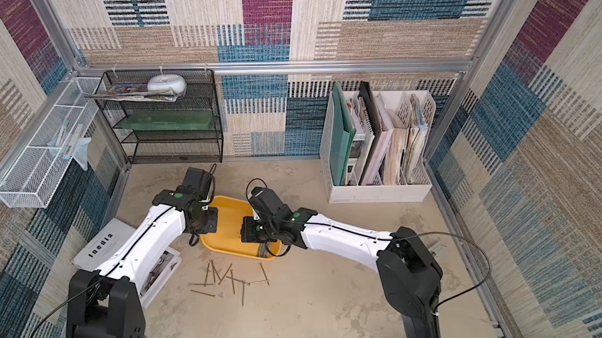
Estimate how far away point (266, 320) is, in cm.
85.3
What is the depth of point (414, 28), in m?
0.892
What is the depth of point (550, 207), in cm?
73.0
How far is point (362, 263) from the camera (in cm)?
57.6
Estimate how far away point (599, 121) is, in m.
0.616
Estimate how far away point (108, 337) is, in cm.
44.7
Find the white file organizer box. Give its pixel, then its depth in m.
(374, 143), 0.901 m
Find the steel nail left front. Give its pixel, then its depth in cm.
(197, 291), 90.0 cm
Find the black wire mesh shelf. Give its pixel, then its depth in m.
(156, 116), 1.095 m
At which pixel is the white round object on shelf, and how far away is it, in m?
(175, 83), 0.901 m
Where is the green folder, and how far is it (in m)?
(341, 129), 0.866 m
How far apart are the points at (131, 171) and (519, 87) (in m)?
1.243
